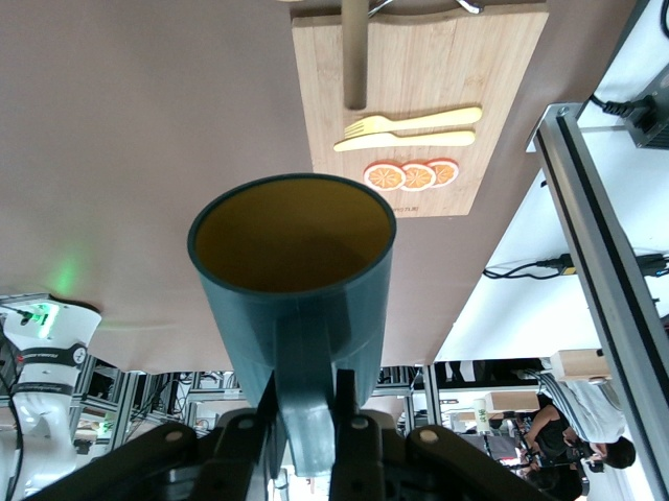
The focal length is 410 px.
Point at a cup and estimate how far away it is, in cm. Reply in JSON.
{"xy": [291, 251], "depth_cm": 20.8}
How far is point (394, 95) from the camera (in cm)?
44.5
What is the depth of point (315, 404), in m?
0.125
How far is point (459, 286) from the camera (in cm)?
92.5
